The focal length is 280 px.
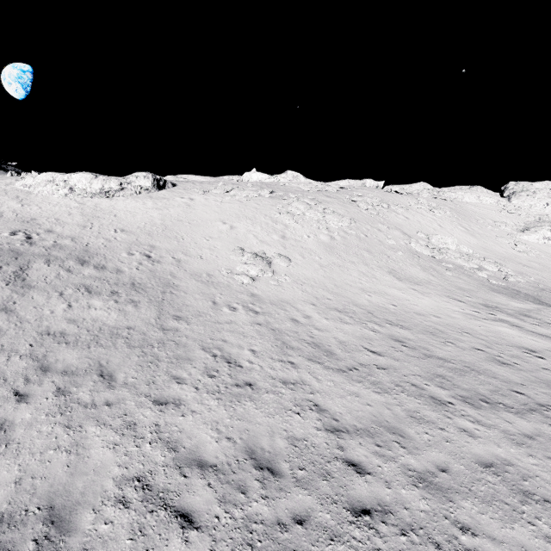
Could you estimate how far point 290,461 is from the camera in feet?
22.8

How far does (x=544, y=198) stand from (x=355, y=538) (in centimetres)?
6880

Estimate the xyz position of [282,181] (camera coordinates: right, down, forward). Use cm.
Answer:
(122, -1575, 4603)

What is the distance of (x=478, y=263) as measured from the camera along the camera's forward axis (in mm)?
26453

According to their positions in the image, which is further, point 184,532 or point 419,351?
point 419,351

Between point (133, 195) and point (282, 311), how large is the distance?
25.1m

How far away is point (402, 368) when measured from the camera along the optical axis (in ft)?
36.9

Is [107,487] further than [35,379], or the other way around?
[35,379]

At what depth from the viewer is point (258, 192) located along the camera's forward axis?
3341 cm

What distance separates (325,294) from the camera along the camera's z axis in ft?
56.7

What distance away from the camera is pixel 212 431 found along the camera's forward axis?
747cm

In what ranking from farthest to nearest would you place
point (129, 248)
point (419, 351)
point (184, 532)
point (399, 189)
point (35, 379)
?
point (399, 189)
point (129, 248)
point (419, 351)
point (35, 379)
point (184, 532)

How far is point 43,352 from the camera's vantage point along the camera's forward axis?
9.38 meters

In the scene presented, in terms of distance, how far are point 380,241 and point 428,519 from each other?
2292cm

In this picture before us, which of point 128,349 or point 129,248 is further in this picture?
point 129,248

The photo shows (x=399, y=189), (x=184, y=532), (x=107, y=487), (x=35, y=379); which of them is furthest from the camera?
(x=399, y=189)

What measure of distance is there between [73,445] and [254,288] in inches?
439

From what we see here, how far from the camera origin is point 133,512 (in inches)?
216

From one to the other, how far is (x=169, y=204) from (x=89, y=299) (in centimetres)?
1801

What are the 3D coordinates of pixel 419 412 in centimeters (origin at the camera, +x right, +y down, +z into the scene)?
(475, 452, 907)

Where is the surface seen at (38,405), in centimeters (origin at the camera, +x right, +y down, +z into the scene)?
(-642, 353, 746)

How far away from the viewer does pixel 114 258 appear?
56.6 ft

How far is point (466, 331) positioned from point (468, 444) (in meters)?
8.65
